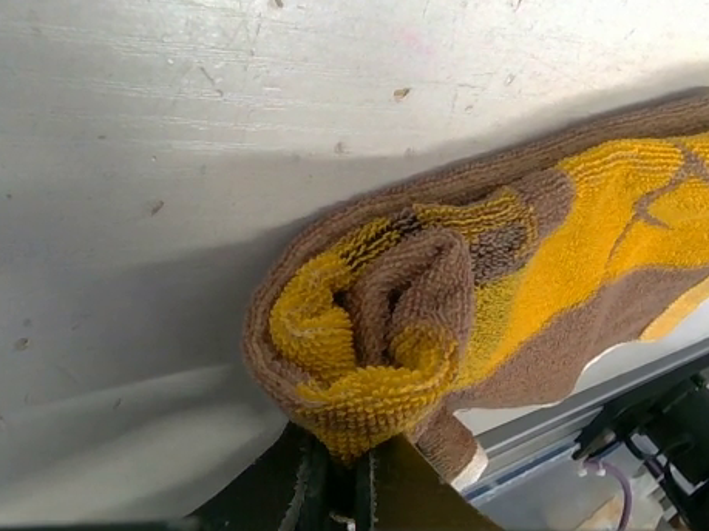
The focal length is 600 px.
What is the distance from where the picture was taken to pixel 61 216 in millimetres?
98

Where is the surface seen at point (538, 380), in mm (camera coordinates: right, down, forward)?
(68, 42, 216)

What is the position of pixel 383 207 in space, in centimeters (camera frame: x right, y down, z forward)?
(0.6, -1.2, 13.0)

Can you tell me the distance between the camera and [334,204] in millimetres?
128

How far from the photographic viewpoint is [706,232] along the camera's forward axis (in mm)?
179

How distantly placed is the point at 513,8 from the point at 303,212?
57mm

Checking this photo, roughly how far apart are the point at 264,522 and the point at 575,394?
325 millimetres

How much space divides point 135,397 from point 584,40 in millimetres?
129

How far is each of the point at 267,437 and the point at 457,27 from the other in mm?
130

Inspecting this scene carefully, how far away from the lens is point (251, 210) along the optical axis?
0.12 m

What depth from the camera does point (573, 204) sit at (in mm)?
145

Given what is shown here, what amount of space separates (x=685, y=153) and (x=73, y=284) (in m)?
0.15

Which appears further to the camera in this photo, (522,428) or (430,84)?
(522,428)

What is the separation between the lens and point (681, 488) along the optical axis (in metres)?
0.44

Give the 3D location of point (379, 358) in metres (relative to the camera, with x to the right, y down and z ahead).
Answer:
(0.005, 0.019, 0.120)

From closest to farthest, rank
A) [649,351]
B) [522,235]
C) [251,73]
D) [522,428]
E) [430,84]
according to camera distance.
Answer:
[251,73], [430,84], [522,235], [522,428], [649,351]

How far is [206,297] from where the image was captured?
0.13m

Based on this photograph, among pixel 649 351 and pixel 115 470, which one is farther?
pixel 649 351

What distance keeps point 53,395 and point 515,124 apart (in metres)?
0.12

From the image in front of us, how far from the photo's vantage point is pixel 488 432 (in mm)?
315

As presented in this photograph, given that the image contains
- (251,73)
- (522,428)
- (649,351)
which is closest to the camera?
(251,73)

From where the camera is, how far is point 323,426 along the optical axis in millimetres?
105

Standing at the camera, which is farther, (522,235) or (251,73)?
(522,235)
